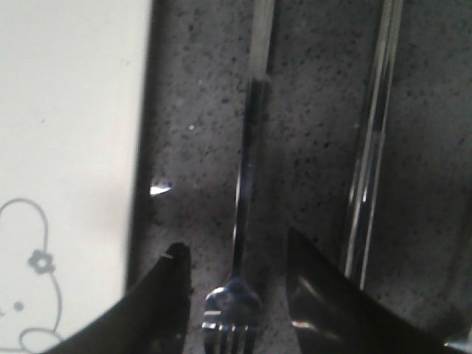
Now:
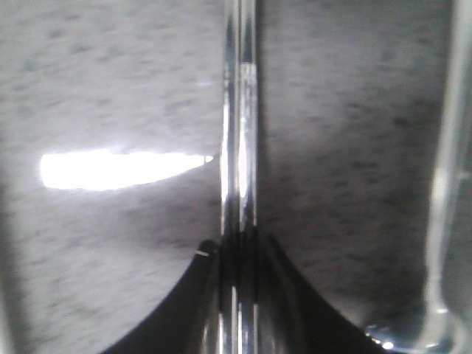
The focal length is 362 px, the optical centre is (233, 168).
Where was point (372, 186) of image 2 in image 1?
[440, 235]
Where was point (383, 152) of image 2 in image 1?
[451, 209]
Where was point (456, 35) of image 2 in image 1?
out of view
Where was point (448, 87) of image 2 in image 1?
out of view
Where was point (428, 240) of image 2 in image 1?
out of view
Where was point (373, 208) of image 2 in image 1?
[440, 252]
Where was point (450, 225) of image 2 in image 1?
out of view
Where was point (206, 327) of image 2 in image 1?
on the gripper
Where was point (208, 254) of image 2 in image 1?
on the gripper
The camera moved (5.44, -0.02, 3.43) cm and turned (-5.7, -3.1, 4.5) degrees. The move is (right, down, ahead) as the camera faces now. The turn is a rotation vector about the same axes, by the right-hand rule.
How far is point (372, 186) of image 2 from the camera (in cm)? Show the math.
Same point in image 1: (440, 235)
Lens distortion: small
With the camera's turn undone = (440, 235) rotated by (5.7, 3.1, -4.5) degrees = (468, 182)
Disparity in x = 468 − 372 = 96 px
Pixels from centre = 468 − 233 = 235 px
Depth = (focal length × move right − pixels from centre × move ahead) ÷ disparity = (362 × 5.44 − 235 × 3.43) ÷ 96 = (1969.28 − 806.05) ÷ 96 = 1163.23 ÷ 96 = 12.1 cm
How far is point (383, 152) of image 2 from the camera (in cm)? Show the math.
Same point in image 1: (451, 209)
Lens distortion: small
With the camera's turn undone = (451, 209) rotated by (5.7, 3.1, -4.5) degrees = (479, 155)
Disparity in x = 479 − 383 = 96 px
Pixels from centre = 479 − 233 = 246 px
Depth = (focal length × move right − pixels from centre × move ahead) ÷ disparity = (362 × 5.44 − 246 × 3.43) ÷ 96 = (1969.28 − 843.78) ÷ 96 = 1125.5 ÷ 96 = 11.7 cm
